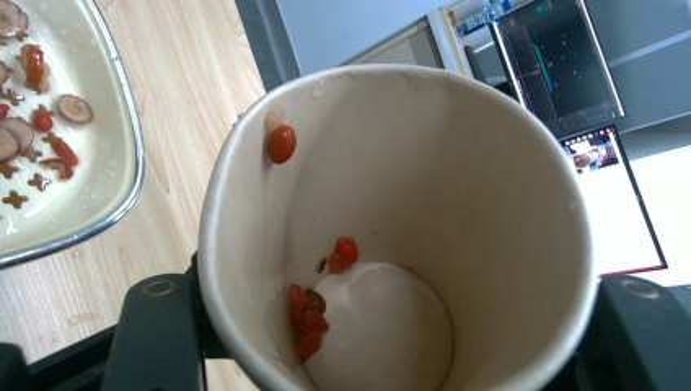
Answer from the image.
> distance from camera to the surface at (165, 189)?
309 millimetres from the camera.
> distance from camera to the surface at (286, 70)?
1618 millimetres from the camera.
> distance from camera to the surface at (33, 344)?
209 millimetres from the camera.
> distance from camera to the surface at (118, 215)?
144 millimetres from the camera.
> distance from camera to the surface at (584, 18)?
1432 millimetres from the camera.
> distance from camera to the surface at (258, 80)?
466 millimetres from the camera.
